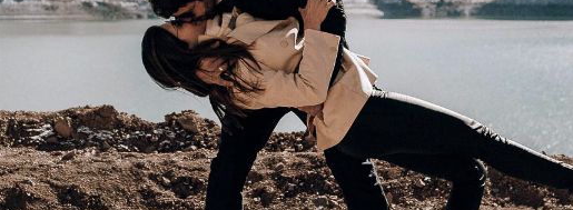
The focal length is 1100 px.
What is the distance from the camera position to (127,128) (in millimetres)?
10936

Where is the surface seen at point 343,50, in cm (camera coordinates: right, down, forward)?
(26, -25, 511)

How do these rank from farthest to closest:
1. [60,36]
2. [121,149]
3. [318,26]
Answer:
[60,36] → [121,149] → [318,26]

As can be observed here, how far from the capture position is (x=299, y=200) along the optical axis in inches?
325

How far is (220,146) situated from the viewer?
5788 millimetres

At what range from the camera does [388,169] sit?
869 cm

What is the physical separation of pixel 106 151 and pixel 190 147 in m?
0.83

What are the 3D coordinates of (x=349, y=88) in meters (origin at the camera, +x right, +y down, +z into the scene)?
(0.29, -0.08, 5.03)

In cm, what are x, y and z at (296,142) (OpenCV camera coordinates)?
(10, 36, 1063)

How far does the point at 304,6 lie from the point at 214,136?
5989 mm

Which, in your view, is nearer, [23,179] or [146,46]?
[146,46]

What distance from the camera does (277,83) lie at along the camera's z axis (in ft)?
16.2

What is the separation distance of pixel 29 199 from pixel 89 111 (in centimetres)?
303

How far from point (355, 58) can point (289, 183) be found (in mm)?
3322

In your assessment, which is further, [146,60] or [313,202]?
[313,202]

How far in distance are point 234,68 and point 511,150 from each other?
1.40 m

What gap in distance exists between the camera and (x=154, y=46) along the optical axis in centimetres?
504

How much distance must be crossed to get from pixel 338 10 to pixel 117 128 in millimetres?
6184

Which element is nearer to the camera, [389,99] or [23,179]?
[389,99]

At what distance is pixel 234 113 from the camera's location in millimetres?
5349

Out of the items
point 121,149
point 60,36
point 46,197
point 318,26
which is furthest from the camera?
point 60,36

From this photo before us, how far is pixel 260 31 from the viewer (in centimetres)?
500

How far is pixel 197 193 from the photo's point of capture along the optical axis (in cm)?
838
